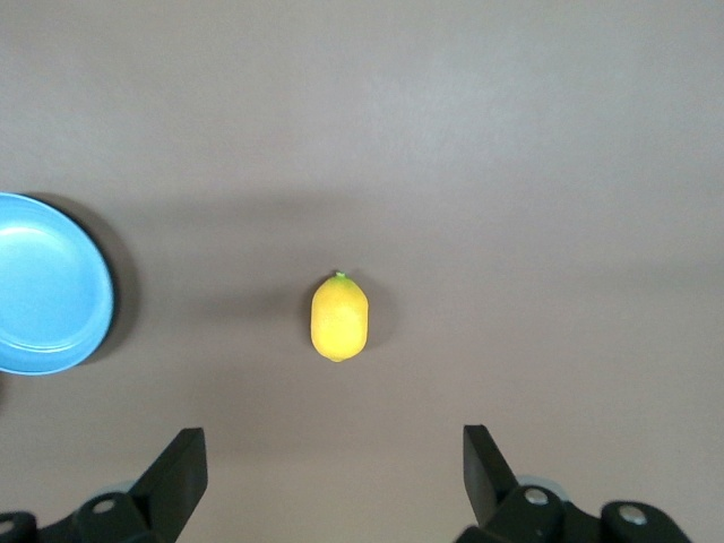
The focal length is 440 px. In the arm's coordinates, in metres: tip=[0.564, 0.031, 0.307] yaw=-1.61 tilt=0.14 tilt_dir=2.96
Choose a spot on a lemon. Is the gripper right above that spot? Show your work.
Lemon: pixel (341, 304)
Where the gripper would land: (357, 253)
Offset right in the picture ≈ -0.015 m
Offset up in the picture ≈ -0.040 m
Picture right, in the arm's axes = (cos(yaw), sin(yaw)) = (cos(-1.61), sin(-1.61)) = (-0.039, -0.999)
Picture up, in the arm's axes = (-sin(yaw), cos(yaw)) = (0.999, -0.039)
Move = offset right × picture right + offset up × picture up = -0.015 × (-0.039, -0.999) + (-0.040) × (0.999, -0.039) = (-0.039, 0.017) m
Target = tip + move = (0.564, 0.031) + (-0.039, 0.017) = (0.525, 0.048) m
Distance to move = √((-0.039)² + 0.017²) = 0.043 m
Lined up (within 0.02 m)? 0.043 ≥ 0.02, so no
